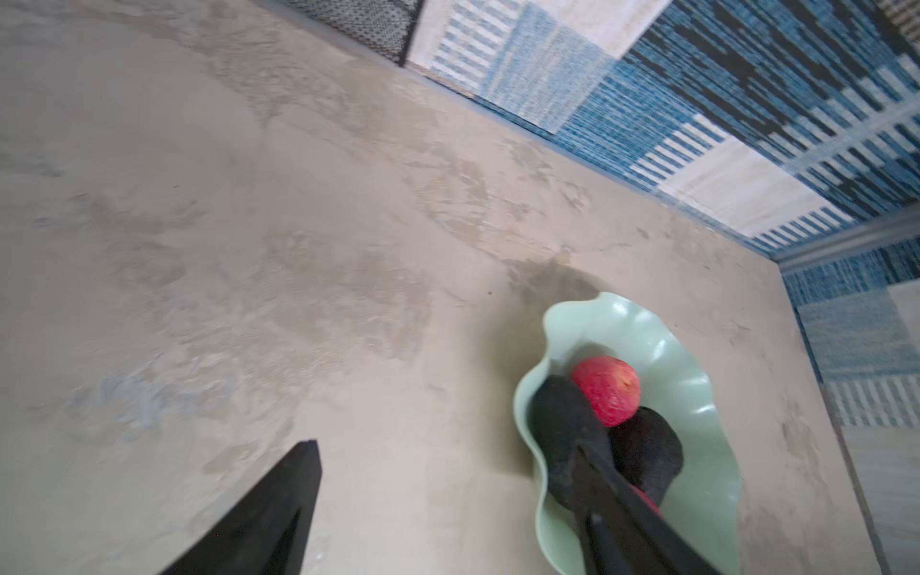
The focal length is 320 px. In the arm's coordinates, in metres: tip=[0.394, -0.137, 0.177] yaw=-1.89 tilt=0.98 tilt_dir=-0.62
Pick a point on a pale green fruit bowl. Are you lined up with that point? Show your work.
Pale green fruit bowl: at (605, 326)
Where the gripper would land if it went straight down: (348, 453)
Gap right in the picture ≈ 0.221 m
Gap up in the picture ≈ 0.099 m
Picture right, in the arm's axes = (cos(yaw), sin(yaw)) = (cos(-1.89), sin(-1.89)) = (-0.314, -0.949)
Picture up, in the arm's axes = (-sin(yaw), cos(yaw)) = (0.949, -0.314)
Move = gap right * picture right + gap up * picture up = 0.221 * (-0.314, -0.949) + 0.099 * (0.949, -0.314) = (0.025, -0.241) m
New position = tip + move = (0.394, -0.137) + (0.025, -0.241) = (0.419, -0.378) m
Length of the move = sqrt(0.025^2 + (-0.241)^2) = 0.242 m
Lined up (within 0.02 m)? 0.242 >= 0.02, so no
